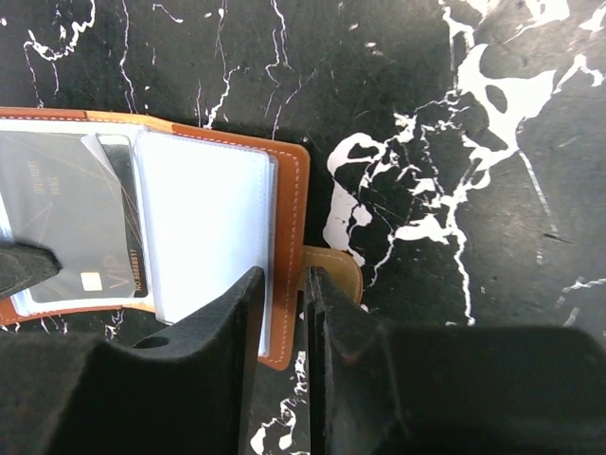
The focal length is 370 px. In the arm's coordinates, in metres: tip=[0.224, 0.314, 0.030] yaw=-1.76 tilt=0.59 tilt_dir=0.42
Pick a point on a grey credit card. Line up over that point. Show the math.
Grey credit card: pixel (68, 193)
Where the gripper would land: (285, 270)
Error right in the image ~ -0.096 m
Error up in the image ~ 0.025 m
Image right, in the arm's axes = (cos(yaw), sin(yaw)) = (cos(-1.76), sin(-1.76)) = (-0.188, -0.982)
Image up, in the arm's axes = (-sin(yaw), cos(yaw)) = (0.982, -0.188)
Move = error right * image right + error up * image up = -0.096 * (-0.188, -0.982) + 0.025 * (0.982, -0.188) = (0.043, 0.090) m
Target = tip + move = (0.224, 0.314) + (0.043, 0.090) = (0.267, 0.404) m
Distance to move = sqrt(0.043**2 + 0.090**2) = 0.100 m
Lined up before the move (within 0.02 m)? 0.100 >= 0.02, so no
